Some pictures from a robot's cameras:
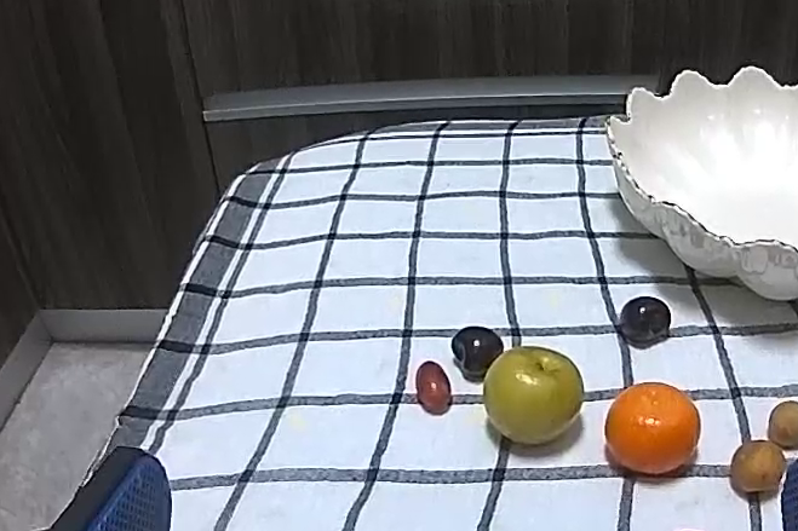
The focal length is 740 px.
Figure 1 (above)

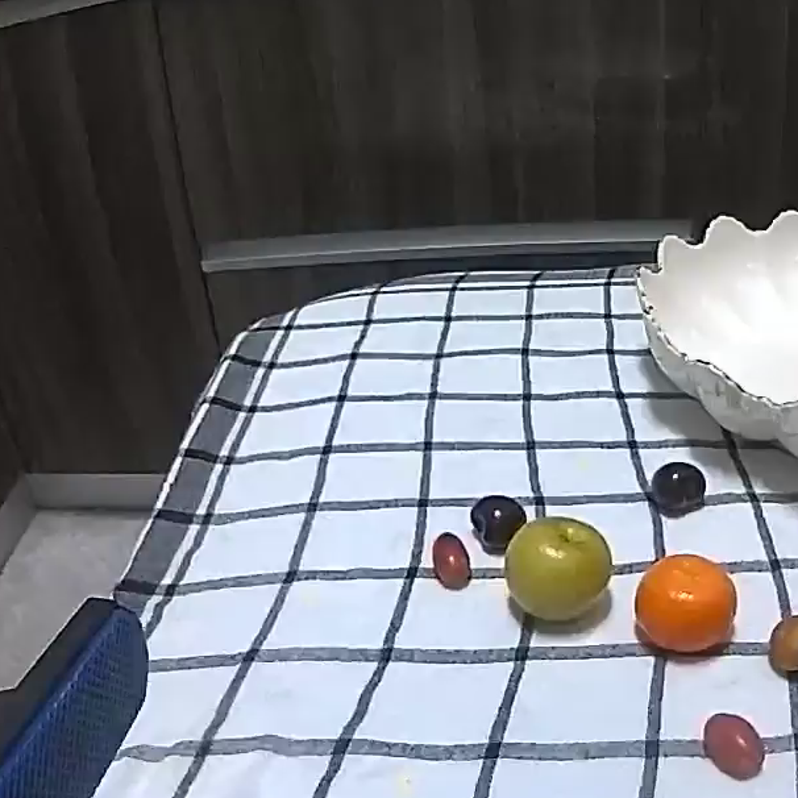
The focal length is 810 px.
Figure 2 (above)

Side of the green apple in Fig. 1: right.
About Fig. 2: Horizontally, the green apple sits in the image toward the right.
